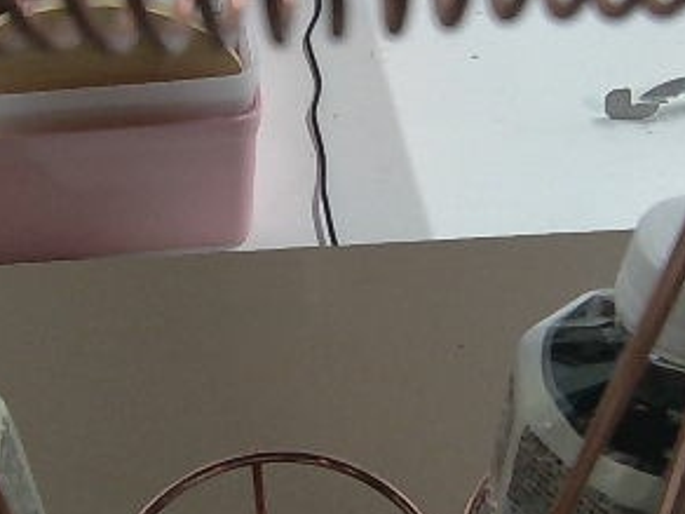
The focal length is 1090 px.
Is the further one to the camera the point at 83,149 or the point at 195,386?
the point at 83,149

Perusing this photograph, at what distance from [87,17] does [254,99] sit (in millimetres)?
486

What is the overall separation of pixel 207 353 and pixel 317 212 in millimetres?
222

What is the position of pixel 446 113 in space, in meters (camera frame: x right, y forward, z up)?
(0.070, 0.734, 0.096)

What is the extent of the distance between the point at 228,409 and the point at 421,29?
0.44 meters

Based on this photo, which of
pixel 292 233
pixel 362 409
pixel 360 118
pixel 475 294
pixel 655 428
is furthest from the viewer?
pixel 360 118

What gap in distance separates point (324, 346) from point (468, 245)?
0.289 feet

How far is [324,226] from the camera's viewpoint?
0.65 meters

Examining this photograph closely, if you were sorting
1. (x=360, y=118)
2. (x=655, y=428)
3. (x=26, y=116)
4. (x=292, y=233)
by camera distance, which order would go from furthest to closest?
1. (x=360, y=118)
2. (x=292, y=233)
3. (x=26, y=116)
4. (x=655, y=428)

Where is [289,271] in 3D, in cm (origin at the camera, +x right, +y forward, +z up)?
(-2.4, 48.9, -0.6)

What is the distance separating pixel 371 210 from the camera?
66.7 cm

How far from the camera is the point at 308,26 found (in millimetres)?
801

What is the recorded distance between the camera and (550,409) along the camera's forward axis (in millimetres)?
220

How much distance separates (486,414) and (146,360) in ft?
0.46

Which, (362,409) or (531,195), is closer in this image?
(362,409)

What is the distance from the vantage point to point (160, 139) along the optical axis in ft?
1.86

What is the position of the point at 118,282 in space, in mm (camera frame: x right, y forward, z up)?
(-100, 482, -12)

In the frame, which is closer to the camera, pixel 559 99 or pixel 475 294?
pixel 475 294

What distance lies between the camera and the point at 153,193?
598 mm

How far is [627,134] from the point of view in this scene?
2.368ft

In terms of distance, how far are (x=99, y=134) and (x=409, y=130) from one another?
0.778ft

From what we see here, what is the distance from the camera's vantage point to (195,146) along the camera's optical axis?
0.57 metres

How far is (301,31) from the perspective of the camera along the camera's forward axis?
797mm
